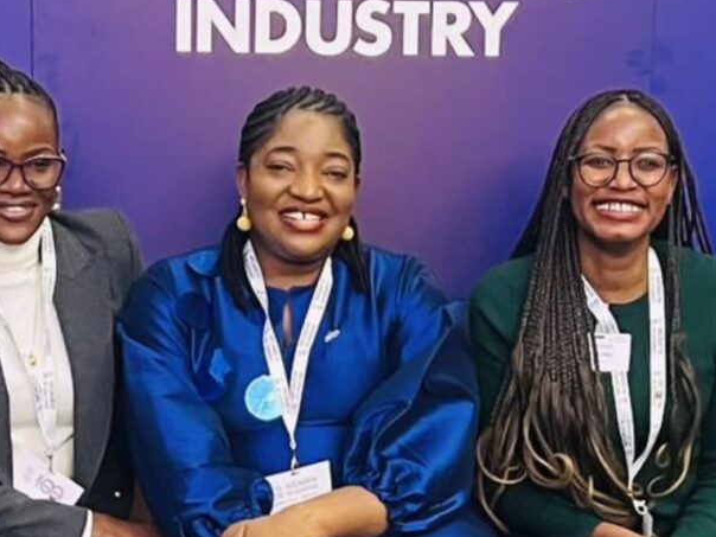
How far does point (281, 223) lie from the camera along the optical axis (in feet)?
9.03

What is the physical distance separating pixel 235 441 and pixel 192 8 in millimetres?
1187

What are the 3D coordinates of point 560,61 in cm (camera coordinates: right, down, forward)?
(53, -55, 333)

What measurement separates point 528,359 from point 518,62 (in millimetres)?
897

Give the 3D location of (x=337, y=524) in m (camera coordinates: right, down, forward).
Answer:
(-0.04, 0.51, 2.50)

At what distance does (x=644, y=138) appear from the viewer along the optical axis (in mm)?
2826

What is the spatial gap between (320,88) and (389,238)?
448mm

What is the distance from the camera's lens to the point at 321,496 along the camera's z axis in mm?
2563

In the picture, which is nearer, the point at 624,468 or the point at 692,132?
the point at 624,468

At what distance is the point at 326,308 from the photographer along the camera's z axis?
280cm

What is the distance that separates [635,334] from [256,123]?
38.3 inches

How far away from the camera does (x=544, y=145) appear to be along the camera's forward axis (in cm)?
336

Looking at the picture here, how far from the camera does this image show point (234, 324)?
2753mm

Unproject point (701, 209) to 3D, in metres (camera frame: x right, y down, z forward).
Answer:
(0.91, -0.16, 3.38)

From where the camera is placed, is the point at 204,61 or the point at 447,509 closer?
the point at 447,509

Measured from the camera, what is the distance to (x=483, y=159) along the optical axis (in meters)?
3.38

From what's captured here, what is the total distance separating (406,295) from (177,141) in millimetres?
873

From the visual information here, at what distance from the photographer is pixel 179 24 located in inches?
129

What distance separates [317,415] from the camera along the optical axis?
275cm

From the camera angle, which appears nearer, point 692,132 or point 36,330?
point 36,330

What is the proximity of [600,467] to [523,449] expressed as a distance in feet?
0.56
